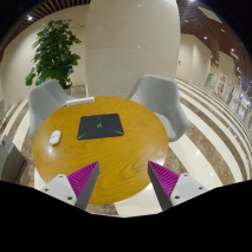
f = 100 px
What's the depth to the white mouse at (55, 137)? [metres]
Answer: 0.443 m
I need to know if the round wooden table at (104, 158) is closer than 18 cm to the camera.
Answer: No
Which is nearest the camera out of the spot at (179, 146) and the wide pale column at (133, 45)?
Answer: The wide pale column at (133, 45)
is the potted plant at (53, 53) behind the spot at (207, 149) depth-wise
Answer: No
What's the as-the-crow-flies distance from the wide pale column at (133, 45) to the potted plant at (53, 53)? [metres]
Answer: 1.140 m
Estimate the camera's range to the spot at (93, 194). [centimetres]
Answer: 29.5 cm
